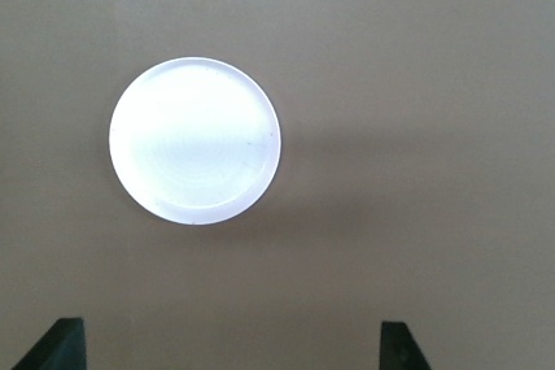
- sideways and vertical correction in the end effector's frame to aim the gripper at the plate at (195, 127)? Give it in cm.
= left 7.0, up 3.9
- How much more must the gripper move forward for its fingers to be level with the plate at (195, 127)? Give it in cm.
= 40.2
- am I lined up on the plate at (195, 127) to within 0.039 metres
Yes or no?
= no
